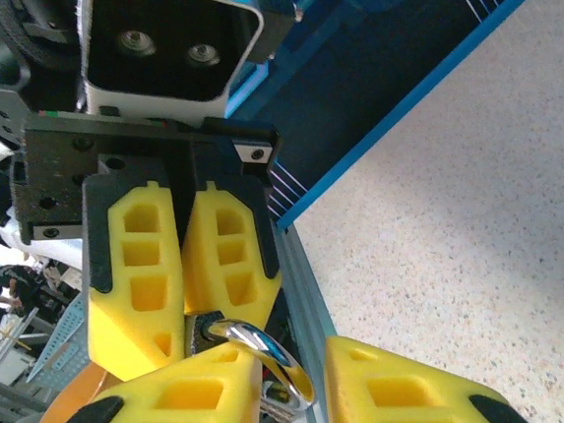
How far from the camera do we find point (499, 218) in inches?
14.21

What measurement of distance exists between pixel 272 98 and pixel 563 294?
521 millimetres

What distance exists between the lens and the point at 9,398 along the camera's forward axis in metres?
2.957

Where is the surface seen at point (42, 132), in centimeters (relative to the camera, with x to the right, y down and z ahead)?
(-7.4, -2.4, 11.9)

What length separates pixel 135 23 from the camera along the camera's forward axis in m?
0.094

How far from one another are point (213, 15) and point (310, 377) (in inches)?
15.15

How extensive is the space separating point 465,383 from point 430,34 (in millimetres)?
726

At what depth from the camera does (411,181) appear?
0.503 metres

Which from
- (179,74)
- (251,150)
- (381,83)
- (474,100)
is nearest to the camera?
(179,74)

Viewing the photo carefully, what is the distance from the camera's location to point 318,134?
709mm

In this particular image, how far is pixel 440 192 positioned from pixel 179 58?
402mm

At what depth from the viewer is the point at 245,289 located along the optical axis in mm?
127

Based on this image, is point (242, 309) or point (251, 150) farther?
point (251, 150)

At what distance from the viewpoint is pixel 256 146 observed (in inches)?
6.56

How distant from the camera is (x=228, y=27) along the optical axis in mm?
101

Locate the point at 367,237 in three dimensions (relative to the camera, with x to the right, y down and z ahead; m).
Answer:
(0.110, 0.034, 0.495)

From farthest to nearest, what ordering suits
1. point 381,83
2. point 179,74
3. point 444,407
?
1. point 381,83
2. point 179,74
3. point 444,407

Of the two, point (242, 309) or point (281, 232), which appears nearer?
point (242, 309)

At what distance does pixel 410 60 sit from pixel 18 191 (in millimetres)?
684

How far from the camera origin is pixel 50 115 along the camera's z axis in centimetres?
12.4

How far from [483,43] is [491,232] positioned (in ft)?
1.279

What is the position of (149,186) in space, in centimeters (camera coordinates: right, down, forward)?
(-4.2, -0.8, 12.3)

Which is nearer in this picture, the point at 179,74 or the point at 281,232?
the point at 179,74
